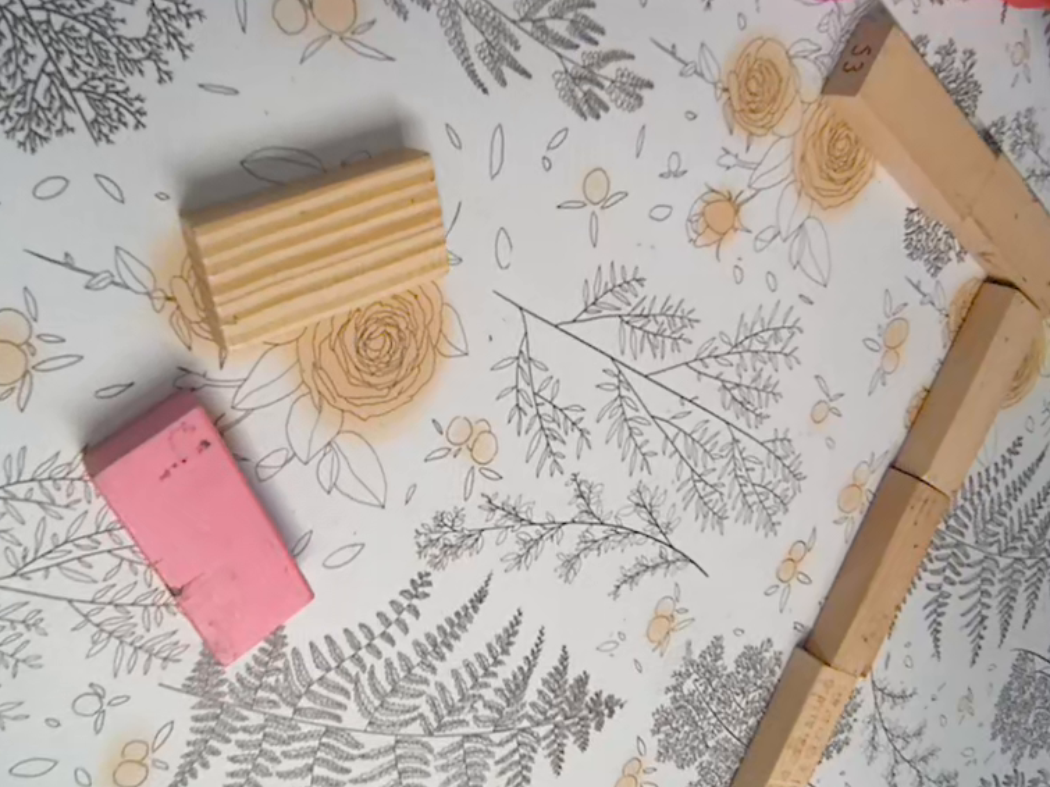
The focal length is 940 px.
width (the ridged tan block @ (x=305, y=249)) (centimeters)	2.9
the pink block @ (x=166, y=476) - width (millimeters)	28
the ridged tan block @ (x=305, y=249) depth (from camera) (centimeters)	21.6
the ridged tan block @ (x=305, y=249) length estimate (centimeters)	6.0
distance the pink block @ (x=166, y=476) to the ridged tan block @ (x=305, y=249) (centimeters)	5.8
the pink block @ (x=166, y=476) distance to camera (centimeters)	21.5
